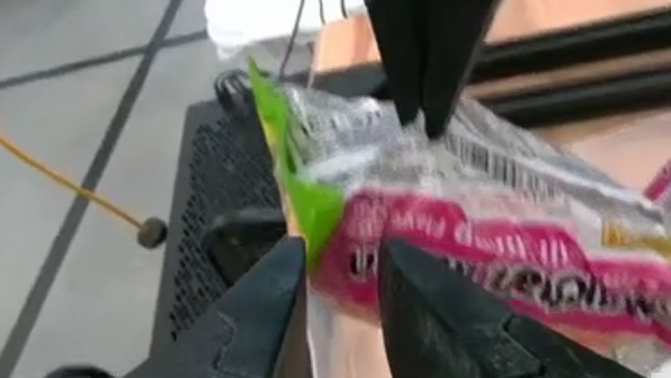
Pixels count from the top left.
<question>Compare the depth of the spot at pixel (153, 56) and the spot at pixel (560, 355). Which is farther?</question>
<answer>Probably the spot at pixel (153, 56).</answer>
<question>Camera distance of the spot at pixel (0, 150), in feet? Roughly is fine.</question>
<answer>Estimated at 7 ft.</answer>
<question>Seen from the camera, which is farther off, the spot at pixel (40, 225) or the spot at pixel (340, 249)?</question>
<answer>The spot at pixel (40, 225), it's more distant.</answer>
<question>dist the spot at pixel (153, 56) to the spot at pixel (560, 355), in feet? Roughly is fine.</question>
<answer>Just about 8 ft.</answer>
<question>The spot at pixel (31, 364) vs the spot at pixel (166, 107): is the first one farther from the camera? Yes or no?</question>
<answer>no</answer>
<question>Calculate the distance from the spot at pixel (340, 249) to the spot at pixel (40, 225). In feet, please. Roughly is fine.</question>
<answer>roughly 6 ft</answer>
